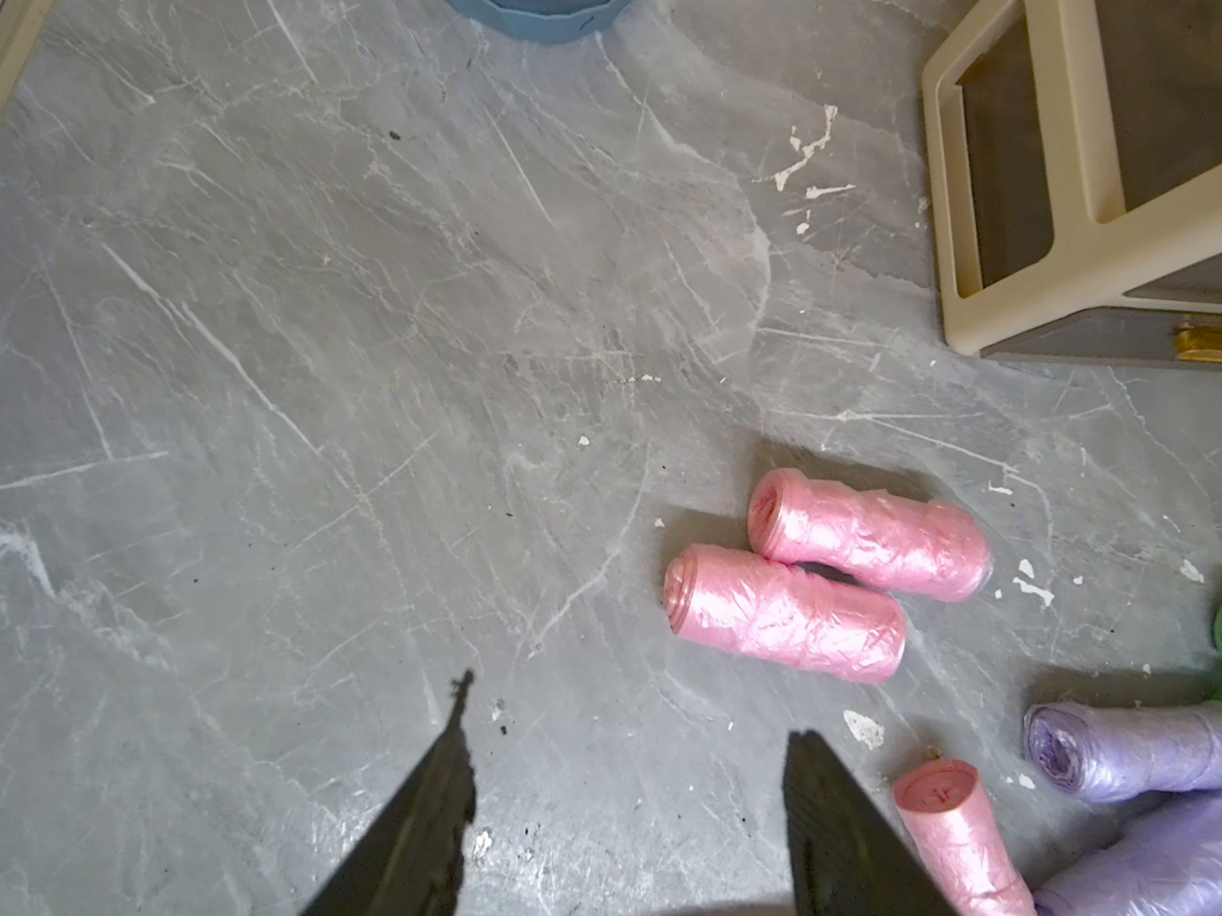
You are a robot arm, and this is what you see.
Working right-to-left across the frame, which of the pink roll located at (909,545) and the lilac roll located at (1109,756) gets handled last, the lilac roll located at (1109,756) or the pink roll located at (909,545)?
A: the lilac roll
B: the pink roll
B

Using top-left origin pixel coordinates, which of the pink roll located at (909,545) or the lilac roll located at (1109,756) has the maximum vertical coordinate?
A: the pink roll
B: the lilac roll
B

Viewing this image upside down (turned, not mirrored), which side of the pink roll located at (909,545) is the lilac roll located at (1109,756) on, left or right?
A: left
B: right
A

